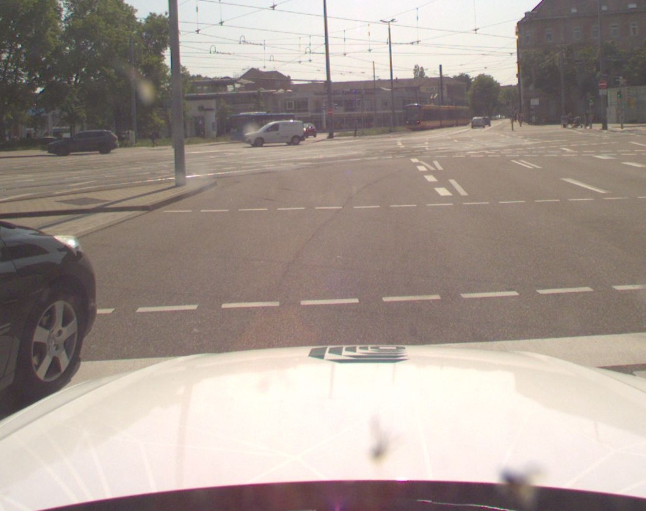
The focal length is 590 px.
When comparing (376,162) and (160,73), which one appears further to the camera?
(160,73)

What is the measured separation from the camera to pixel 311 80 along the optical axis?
5413 centimetres

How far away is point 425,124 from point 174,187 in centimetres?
6425

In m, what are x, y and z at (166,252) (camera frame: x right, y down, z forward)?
(-1.90, -0.06, 7.44)

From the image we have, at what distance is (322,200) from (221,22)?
523 inches

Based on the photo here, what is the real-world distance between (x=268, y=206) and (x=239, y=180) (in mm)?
5304

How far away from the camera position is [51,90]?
6212 cm

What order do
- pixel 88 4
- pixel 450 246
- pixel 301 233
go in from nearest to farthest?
1. pixel 450 246
2. pixel 301 233
3. pixel 88 4

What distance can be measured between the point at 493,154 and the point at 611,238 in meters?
16.0

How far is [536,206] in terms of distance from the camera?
411 inches

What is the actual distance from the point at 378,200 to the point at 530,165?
8.74m

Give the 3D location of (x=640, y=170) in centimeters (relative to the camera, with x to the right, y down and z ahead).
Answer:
(906, -232, 1640)

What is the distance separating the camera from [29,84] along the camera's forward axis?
62.7 meters

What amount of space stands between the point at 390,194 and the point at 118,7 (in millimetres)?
74623

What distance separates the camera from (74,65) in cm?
6396

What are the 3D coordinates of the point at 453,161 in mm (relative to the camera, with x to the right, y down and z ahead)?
(4641, -3275, 20774)

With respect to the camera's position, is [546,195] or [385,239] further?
[546,195]

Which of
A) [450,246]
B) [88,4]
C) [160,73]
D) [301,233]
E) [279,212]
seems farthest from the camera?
[160,73]

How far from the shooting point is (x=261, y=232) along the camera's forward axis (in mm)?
8674

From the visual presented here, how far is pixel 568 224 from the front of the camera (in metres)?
8.60

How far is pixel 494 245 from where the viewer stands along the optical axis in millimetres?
7379

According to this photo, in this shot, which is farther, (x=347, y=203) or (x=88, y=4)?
(x=88, y=4)

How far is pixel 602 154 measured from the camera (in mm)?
21879
